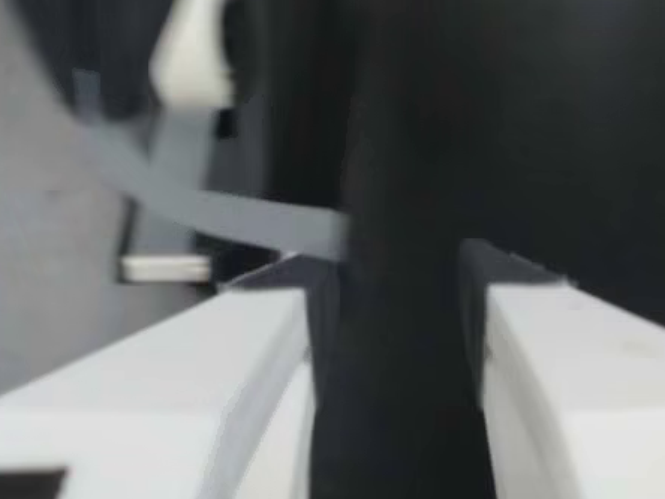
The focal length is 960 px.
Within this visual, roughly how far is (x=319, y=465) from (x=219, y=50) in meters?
0.155

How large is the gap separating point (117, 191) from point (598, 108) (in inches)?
7.44

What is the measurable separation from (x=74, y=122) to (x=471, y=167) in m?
0.159

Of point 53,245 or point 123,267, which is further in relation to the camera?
point 53,245

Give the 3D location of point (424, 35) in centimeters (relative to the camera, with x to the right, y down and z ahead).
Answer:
(3.6, -8.3, 37.1)

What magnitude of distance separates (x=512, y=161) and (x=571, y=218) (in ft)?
0.101

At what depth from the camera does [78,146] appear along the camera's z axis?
388 millimetres

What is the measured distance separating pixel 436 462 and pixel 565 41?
16.6cm

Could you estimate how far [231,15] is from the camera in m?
0.334

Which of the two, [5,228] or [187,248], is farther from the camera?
[5,228]

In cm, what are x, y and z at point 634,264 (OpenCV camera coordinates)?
(11.1, 0.5, 34.7)

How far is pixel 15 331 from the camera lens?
15.00 inches

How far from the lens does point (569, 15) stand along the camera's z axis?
0.362 metres

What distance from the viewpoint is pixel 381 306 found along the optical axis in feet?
1.186

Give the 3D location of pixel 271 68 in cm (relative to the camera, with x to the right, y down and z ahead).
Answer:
(-2.1, -6.3, 33.7)

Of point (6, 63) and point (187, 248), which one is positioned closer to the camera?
point (187, 248)

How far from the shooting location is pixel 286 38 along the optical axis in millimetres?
347

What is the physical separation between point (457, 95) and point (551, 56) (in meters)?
0.039

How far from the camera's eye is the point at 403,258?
36.2 cm

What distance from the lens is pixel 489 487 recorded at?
1.130 ft

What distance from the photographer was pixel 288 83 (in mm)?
357
